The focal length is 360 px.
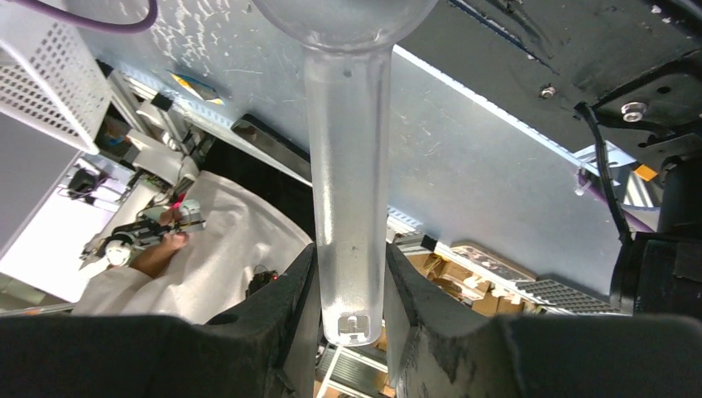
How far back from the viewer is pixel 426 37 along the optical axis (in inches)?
10.32

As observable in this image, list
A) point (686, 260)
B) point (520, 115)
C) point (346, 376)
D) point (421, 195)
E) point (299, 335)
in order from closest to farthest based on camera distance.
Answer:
point (299, 335)
point (686, 260)
point (520, 115)
point (421, 195)
point (346, 376)

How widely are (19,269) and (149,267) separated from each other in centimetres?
229.7

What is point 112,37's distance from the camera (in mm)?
483

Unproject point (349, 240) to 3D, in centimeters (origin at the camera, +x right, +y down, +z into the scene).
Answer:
(-0.2, 1.2, 12.1)

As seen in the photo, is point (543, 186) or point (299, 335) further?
point (543, 186)

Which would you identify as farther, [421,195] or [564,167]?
[421,195]

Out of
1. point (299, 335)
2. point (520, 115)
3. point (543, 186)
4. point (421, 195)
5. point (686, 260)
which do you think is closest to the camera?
point (299, 335)

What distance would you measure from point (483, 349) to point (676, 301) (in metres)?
0.22

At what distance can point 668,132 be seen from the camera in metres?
0.24

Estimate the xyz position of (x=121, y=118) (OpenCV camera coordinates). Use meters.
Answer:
(-0.498, -0.181, 0.758)

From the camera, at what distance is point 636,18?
0.19m

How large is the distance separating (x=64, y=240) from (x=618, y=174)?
2.98 meters

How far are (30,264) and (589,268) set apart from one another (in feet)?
9.87

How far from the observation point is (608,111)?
25.0 centimetres

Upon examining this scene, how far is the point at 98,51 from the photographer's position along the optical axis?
1.788ft

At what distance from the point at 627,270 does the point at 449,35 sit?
0.19m

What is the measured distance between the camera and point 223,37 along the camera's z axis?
37.1 centimetres

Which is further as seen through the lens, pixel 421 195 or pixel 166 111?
pixel 166 111

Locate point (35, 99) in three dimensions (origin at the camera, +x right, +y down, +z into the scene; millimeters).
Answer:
(-515, -166, 571)

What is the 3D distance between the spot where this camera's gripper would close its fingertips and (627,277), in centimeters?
18.2

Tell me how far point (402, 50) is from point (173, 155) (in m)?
0.71

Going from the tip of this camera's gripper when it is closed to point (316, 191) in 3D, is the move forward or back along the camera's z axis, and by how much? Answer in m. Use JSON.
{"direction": "back", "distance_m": 0.033}

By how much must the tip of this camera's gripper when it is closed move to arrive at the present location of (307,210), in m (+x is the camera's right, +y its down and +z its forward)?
(-0.129, 0.001, 0.848)

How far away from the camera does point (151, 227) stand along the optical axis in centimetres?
69.1

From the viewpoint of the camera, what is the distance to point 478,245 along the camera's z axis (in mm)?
616

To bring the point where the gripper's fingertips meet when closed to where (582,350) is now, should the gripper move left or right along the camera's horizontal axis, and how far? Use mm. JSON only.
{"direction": "right", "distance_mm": 21}
